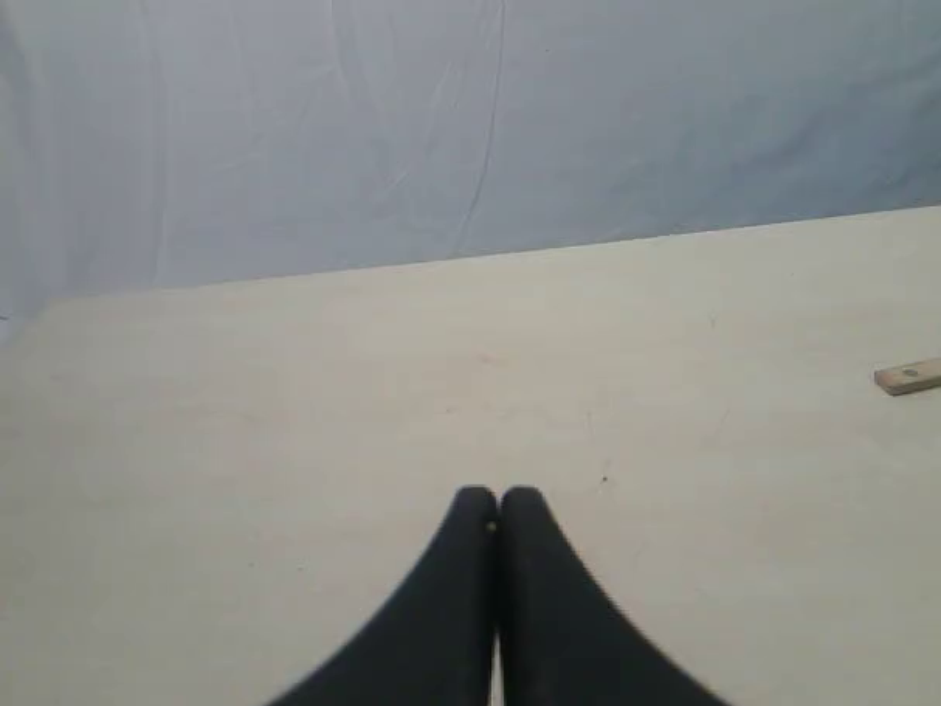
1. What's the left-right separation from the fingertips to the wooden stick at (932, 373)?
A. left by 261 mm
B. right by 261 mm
B.
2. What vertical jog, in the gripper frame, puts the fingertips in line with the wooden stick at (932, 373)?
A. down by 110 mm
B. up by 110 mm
A.
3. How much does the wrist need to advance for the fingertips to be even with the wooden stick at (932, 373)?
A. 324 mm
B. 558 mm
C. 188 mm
A.
